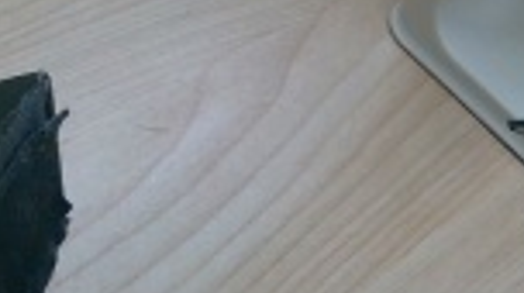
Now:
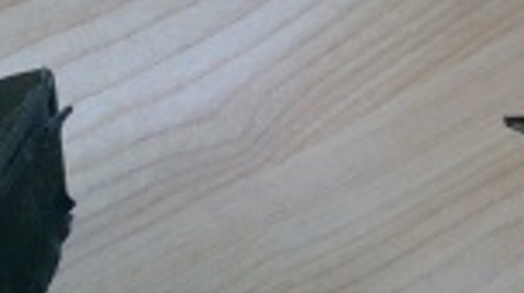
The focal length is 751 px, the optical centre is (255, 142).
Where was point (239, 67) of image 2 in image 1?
[187, 292]
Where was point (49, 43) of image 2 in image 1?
hidden
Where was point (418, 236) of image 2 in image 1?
out of view
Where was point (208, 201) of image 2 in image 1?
out of view
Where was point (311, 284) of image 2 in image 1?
out of view
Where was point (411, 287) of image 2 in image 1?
out of view
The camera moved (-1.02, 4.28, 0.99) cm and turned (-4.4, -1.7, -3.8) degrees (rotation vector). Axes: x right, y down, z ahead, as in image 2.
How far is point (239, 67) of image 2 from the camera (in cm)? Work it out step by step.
In image 1: (187, 292)
Lens distortion: small
Corrected for the turn = (187, 292) rotated by (4.4, 1.7, 3.8) degrees = (202, 229)
Disparity in y = 229 - 67 = 162 px
Pixels from centre = 229 - 142 = 87 px
Depth = (focal length * move down - pixels from centre * move ahead) / disparity = (751 * 4.28 - 87 * 0.99) / 162 = (3214.28 - 86.13) / 162 = 3128.15 / 162 = 19.3 cm
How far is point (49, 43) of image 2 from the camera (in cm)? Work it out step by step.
In image 1: hidden, so can't triangulate
Depth ≈ 18.3 cm
